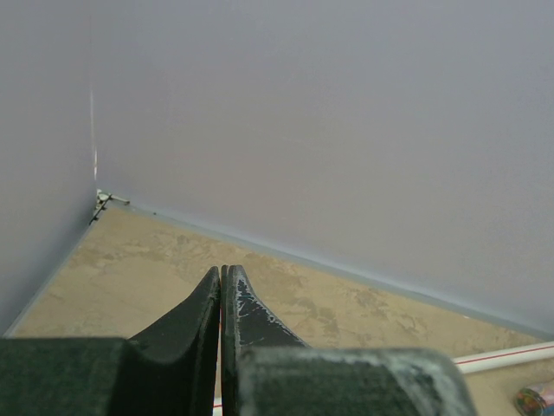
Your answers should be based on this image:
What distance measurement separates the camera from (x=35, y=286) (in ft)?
1.695

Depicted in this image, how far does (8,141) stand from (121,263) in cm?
24.9

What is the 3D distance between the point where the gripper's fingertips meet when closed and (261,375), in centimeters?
11.8

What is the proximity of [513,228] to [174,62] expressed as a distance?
56.8 cm

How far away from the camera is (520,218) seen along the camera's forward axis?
1.943 feet

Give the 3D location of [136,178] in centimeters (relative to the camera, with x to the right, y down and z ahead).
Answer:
(-25.1, -5.2, 64.5)

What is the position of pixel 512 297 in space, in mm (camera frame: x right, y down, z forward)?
(422, 162, 699)

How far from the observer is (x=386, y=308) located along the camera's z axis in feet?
2.188

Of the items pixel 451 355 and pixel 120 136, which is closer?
pixel 120 136

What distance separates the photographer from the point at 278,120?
53.7 cm

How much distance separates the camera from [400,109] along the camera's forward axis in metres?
0.506

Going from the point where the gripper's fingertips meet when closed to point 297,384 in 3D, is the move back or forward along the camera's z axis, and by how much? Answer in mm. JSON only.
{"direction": "back", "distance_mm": 116}

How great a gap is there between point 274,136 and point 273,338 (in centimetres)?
49.6

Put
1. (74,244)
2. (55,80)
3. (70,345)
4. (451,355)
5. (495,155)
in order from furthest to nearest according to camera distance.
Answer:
(451,355) > (74,244) > (495,155) > (55,80) > (70,345)

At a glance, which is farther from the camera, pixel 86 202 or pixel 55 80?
pixel 86 202

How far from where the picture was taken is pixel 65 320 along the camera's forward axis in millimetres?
483

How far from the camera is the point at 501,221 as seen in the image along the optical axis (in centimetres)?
60.0

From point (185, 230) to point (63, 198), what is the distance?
20.8cm

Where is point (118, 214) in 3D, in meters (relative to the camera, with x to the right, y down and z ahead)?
(-0.285, 0.012, 0.645)

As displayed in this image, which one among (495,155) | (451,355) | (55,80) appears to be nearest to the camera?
(55,80)

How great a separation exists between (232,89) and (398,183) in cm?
28.4

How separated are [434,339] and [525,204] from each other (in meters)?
0.258

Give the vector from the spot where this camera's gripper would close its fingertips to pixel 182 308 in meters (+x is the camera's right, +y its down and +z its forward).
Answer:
(-0.005, 0.000, -0.051)

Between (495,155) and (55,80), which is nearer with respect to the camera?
(55,80)

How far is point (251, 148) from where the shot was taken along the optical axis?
1.885 ft

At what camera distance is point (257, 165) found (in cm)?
59.3

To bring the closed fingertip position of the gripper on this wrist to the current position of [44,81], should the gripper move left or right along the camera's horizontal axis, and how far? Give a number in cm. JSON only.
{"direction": "left", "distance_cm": 26.5}
